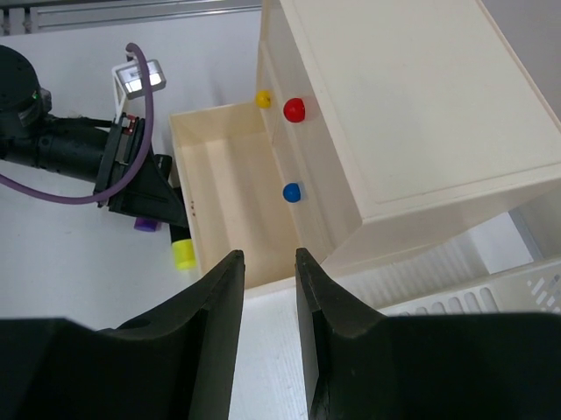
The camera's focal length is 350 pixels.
Suppose a depth sensor read the red knob near (x=294, y=111) as exactly as far away as the yellow cap near (x=184, y=253), and the reading for the yellow cap near (x=184, y=253) was accurate. Was the reading for the red knob near (x=294, y=111) too low or too high? too high
If pixels are streamed from the bottom row upward, does the red knob near (x=294, y=111) arrive before the blue knob near (x=291, y=192)? no
Suppose a tracker confused the two and placed the red knob near (x=294, y=111) at the yellow cap near (x=184, y=253)'s location. In the image, is its error toward the right or left? left
If a vertical line is drawn on the image halfway between the yellow cap near (x=184, y=253) and the blue knob near (x=291, y=192), is the yellow cap near (x=184, y=253) to its left or right? left
